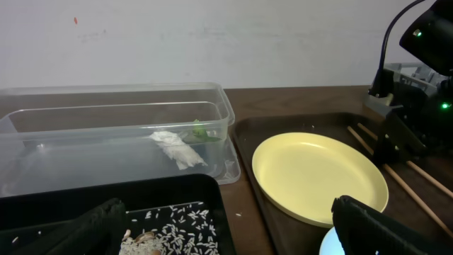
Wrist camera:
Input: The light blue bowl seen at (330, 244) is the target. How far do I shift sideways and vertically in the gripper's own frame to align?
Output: The gripper should go 9.5cm right and 11.6cm down.
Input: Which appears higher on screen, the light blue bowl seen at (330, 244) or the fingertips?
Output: The fingertips are higher in the frame.
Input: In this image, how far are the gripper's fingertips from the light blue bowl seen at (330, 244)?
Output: The fingertips are 16.5cm from the light blue bowl.
